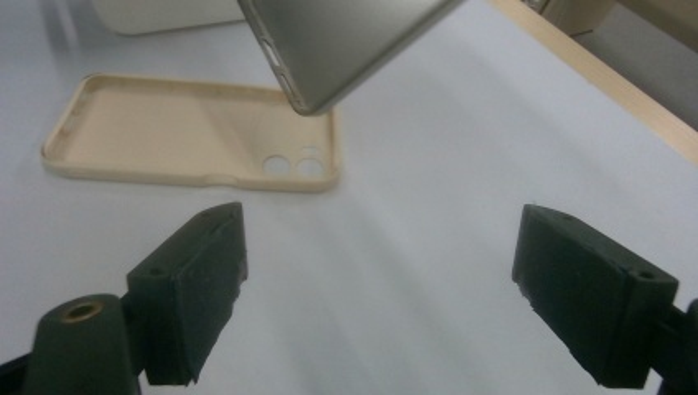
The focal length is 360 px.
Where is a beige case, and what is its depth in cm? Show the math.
Pixel: (190, 135)
Endpoints: (56, 124), (336, 142)
Size in the image = sqrt((336 - 56)^2 + (142 - 124)^2) = 281 px
Physical size: about 16.5 cm
Depth = focal length * physical size / size in the image = 360 * 16.5 / 281 = 21.1 cm
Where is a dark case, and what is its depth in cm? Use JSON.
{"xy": [346, 40], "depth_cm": 14.7}
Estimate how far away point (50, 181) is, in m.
0.193
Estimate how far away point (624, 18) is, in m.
1.932
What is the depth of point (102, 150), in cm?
20.8
